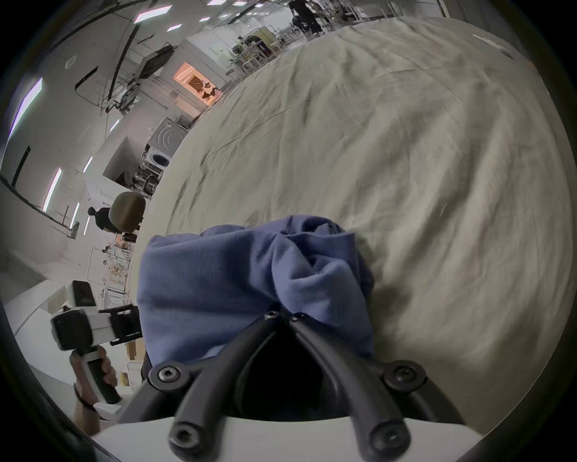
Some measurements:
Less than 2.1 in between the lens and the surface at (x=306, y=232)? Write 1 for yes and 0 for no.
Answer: 0
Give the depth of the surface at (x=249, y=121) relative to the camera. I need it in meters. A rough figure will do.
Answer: Around 0.27 m.
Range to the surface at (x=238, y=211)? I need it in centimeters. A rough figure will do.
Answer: Around 17 cm.
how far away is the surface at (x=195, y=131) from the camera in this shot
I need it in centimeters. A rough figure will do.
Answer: Around 69 cm.
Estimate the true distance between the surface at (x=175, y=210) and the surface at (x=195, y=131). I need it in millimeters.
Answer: Around 630 mm.
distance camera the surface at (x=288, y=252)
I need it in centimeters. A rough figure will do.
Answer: Around 9 cm.
